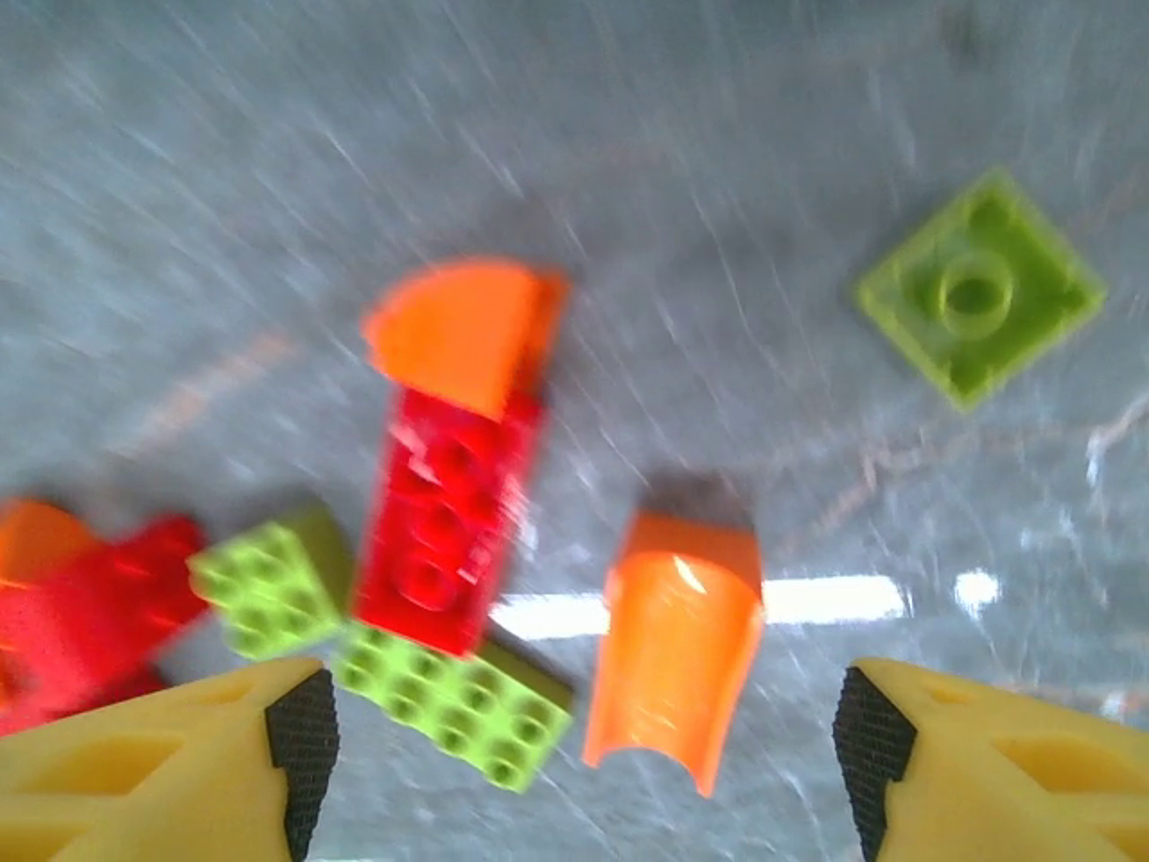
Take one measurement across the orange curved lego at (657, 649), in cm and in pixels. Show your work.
Physical span ≈ 3.3 cm
Endpoints: (603, 636), (747, 671)
Span in the image = √((747 − 603)² + (671 − 636)²) = 148 px
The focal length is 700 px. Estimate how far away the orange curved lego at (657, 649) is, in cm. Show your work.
Distance = focal length × physical span / span in the image = 700 × 3.3 / 148 = 15.6 cm
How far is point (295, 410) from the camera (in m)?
0.193
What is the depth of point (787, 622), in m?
0.178
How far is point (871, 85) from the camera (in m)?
0.149
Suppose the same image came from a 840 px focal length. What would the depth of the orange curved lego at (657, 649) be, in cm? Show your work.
Distance = focal length × physical span / span in the image = 840 × 3.3 / 148 = 18.7 cm
